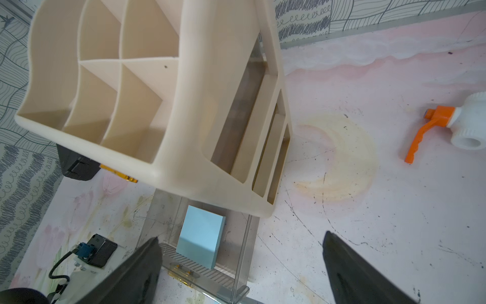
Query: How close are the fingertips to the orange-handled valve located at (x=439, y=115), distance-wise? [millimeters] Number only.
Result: 333
